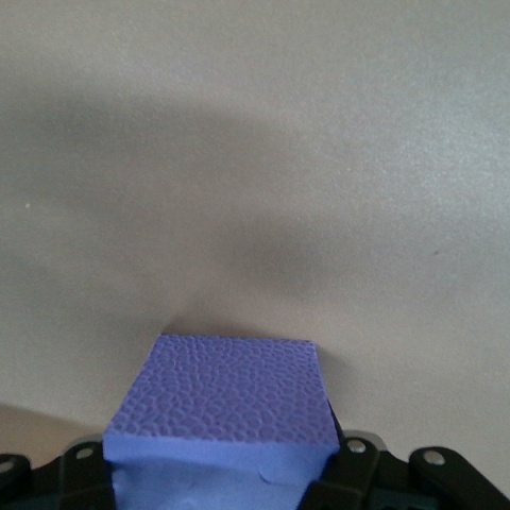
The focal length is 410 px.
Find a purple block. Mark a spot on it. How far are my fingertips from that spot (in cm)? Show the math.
Where the fingertips would meet: pixel (230, 406), depth ≈ 16.4 cm
Purple block: pixel (218, 403), depth ≈ 11.5 cm
Ahead = object depth − fingertip depth = 11.5 − 16.4 = -4.9 cm
Right of the fingertips ≈ 0.0 cm
Down from the fingertips ≈ -1.9 cm
Distance = √(ahead² + right² + down²) = √((-4.9)² + 0.0² + (-1.9)²) = 5.3 cm
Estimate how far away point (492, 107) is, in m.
0.133
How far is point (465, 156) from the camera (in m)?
0.138
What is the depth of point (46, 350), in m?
0.164
